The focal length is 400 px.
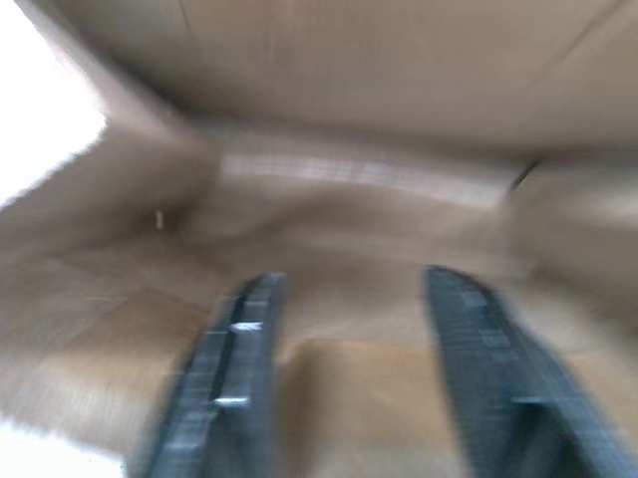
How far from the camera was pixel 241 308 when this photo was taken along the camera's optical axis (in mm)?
82

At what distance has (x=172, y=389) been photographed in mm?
65

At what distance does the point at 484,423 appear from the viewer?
0.071 metres

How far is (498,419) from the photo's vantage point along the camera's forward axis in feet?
0.220

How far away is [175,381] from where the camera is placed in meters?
0.066

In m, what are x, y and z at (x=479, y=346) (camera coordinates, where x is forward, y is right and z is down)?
(0.075, 0.032, 0.021)

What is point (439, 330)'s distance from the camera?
3.60 inches

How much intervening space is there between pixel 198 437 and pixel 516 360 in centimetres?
5.4

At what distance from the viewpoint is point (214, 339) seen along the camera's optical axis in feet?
0.241

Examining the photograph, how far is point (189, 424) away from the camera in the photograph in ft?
0.194

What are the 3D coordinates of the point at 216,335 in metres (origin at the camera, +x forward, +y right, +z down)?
(0.075, -0.018, 0.018)

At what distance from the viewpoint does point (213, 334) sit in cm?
7.9

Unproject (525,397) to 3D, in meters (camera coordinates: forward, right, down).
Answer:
(0.063, 0.035, 0.026)
